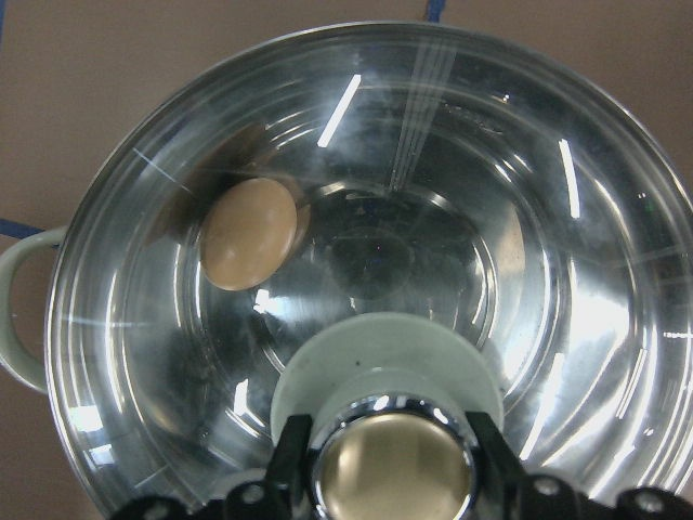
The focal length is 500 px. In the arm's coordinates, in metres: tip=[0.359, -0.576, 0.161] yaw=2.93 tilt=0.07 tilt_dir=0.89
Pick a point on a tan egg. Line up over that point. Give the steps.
Tan egg: at (249, 228)
Spot straight below the gripper: (376, 313)
Offset right in the image ≈ -0.061 m
Offset up in the image ≈ 0.063 m
Image right, in the arm's axes = (cos(yaw), sin(yaw)) = (cos(2.93), sin(2.93)) = (-0.978, 0.210)
Image up, in the arm's axes = (-sin(yaw), cos(yaw)) = (-0.210, -0.978)
Move = offset right × image right + offset up × image up = -0.061 × (-0.978, 0.210) + 0.063 × (-0.210, -0.978) = (0.046, -0.074) m
New position = tip + move = (0.359, -0.576) + (0.046, -0.074) = (0.405, -0.650) m
Distance to move = √(0.046² + (-0.074)²) = 0.087 m
Lined up already (within 0.02 m)? 0.087 ≥ 0.02, so no
